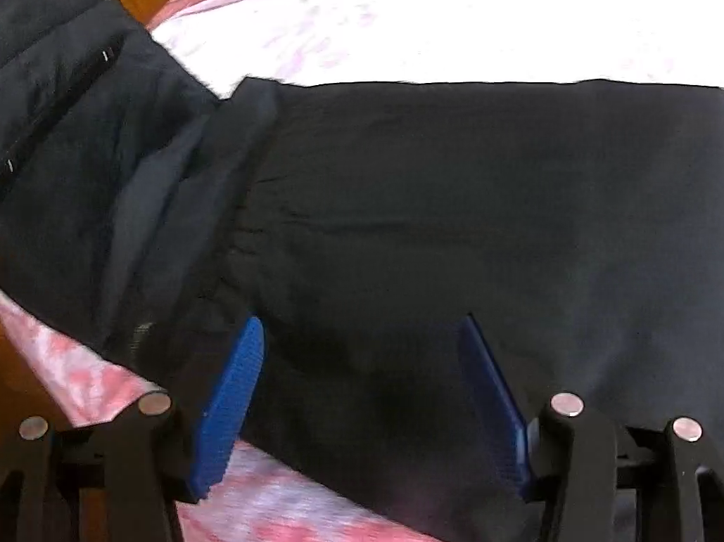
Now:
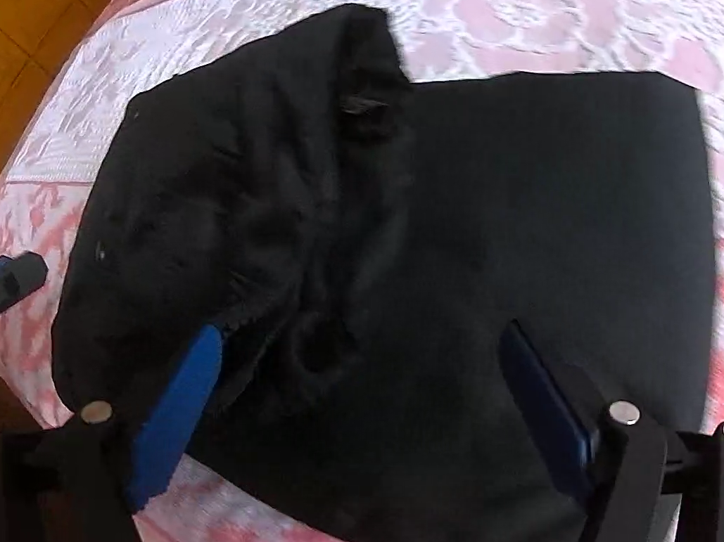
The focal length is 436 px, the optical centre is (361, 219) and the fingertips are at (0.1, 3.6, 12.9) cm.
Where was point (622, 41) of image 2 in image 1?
[683, 68]
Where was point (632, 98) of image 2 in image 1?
[690, 111]
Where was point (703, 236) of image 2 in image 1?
out of view
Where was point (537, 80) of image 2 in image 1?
[604, 87]
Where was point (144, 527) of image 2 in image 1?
[185, 524]
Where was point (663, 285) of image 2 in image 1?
[717, 290]
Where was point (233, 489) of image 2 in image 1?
[293, 480]
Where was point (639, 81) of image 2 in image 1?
[699, 94]
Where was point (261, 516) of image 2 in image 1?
[318, 510]
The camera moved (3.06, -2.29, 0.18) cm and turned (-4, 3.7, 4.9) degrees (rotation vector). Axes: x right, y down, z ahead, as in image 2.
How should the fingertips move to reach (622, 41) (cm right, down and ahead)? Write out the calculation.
Match in image 1: (683, 68)
Lens distortion: too large to triangulate
Depth by eye ≈ 24.0 cm
Right of the camera ≈ 17.8 cm
Down from the camera ≈ -12.1 cm
From the fingertips = (right, down, depth) - fingertips = (17.8, -12.1, 24.0) - (0.1, 3.6, 12.9) = (17.7, -15.7, 11.1) cm
Between the fingers? no
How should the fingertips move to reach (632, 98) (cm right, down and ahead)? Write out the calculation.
Match in image 1: (690, 111)
Lens distortion: too large to triangulate
Depth by eye ≈ 15.6 cm
Right of the camera ≈ 11.6 cm
Down from the camera ≈ -5.2 cm
From the fingertips = (right, down, depth) - fingertips = (11.6, -5.2, 15.6) - (0.1, 3.6, 12.9) = (11.5, -8.8, 2.7) cm
Between the fingers? no
